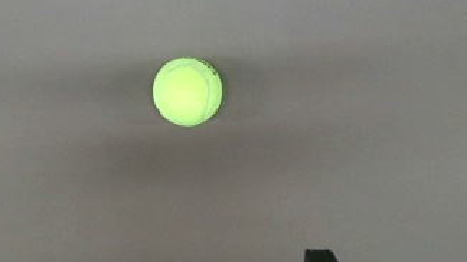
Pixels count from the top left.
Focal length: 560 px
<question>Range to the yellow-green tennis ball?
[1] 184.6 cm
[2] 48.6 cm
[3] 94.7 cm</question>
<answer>2</answer>
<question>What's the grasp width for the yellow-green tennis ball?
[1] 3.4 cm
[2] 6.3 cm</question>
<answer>2</answer>
